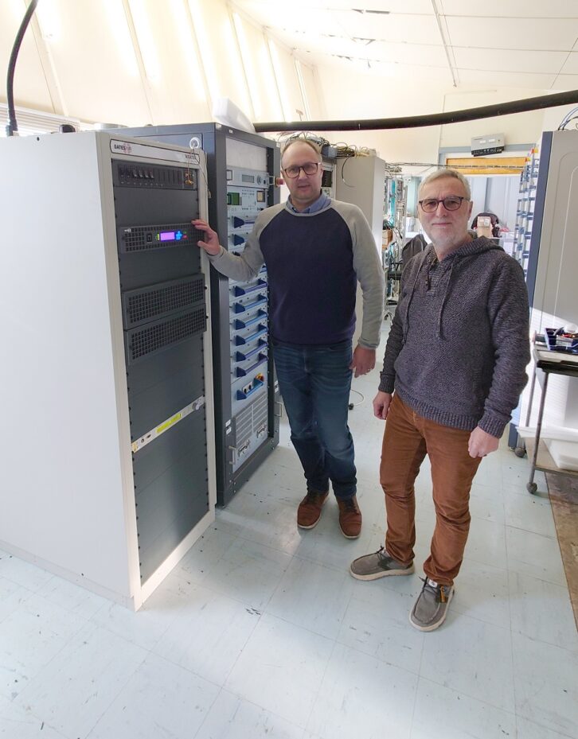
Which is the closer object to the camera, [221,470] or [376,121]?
[221,470]

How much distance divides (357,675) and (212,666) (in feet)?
1.55

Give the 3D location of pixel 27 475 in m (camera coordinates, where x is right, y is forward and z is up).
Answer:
(-1.02, 1.86, -0.41)

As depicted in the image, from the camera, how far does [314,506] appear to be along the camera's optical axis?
231 cm

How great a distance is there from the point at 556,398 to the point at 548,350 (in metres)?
0.58

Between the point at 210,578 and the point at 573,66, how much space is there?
487 centimetres

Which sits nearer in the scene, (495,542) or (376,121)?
(495,542)

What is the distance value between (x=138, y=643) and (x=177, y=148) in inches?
68.6

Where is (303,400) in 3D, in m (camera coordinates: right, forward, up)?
(0.07, 2.12, -0.14)

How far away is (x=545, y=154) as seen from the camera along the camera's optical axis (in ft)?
8.25

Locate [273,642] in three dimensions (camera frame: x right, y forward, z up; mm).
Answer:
(-54, 1660, -947)

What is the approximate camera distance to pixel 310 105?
7672 millimetres

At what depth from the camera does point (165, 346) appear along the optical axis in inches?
68.4

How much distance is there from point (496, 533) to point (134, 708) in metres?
1.66

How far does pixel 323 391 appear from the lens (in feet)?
6.61

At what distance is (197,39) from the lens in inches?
180

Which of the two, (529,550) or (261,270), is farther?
(261,270)

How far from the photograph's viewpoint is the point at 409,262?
5.57ft

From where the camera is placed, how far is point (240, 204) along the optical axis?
220 centimetres

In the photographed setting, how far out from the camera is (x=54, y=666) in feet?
5.10

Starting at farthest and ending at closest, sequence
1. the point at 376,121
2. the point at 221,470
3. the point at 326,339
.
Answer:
the point at 376,121 > the point at 221,470 > the point at 326,339

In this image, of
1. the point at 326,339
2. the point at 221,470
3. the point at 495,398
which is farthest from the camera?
the point at 221,470

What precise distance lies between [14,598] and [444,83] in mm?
8305
